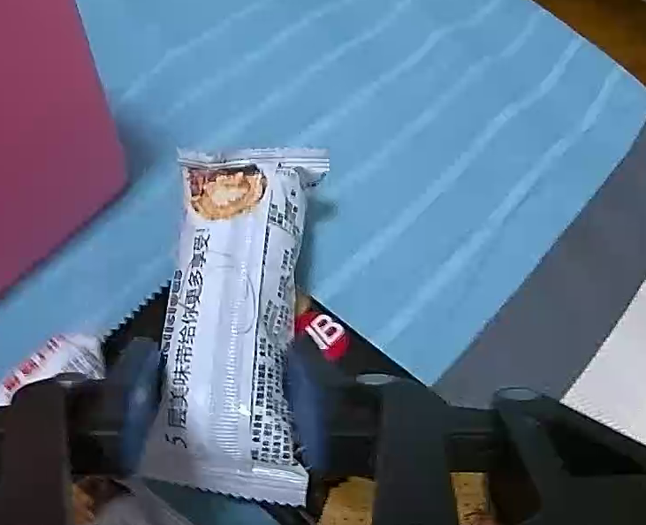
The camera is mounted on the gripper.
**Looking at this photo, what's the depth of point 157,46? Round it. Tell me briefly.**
Along the camera's viewing axis, point 157,46 is 11 inches out.

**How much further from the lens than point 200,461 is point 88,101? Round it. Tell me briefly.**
The front-to-back separation from point 200,461 back to point 88,101 is 2 inches.

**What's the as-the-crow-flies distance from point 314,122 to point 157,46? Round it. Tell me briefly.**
A straight line from point 314,122 to point 157,46 would be 3 inches long.

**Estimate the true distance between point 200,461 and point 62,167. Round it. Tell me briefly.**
The real-world distance between point 200,461 and point 62,167 is approximately 4 inches.

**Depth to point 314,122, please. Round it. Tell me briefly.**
Measured from the camera, point 314,122 is 10 inches away.

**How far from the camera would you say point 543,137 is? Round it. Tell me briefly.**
Looking through the camera, point 543,137 is about 9 inches away.

